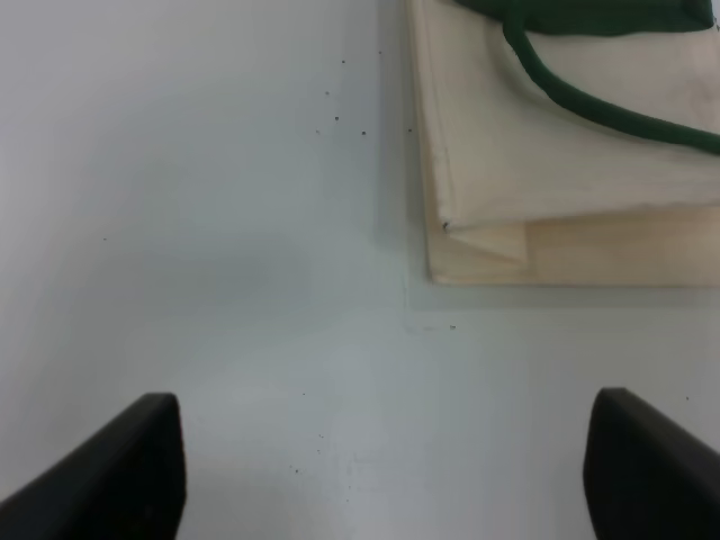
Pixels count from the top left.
Operator: Do you have the table in sight?
Robot: Yep.
Operator: How far does the camera sit from the point at (590,27)?
Robot: Around 0.495 m.
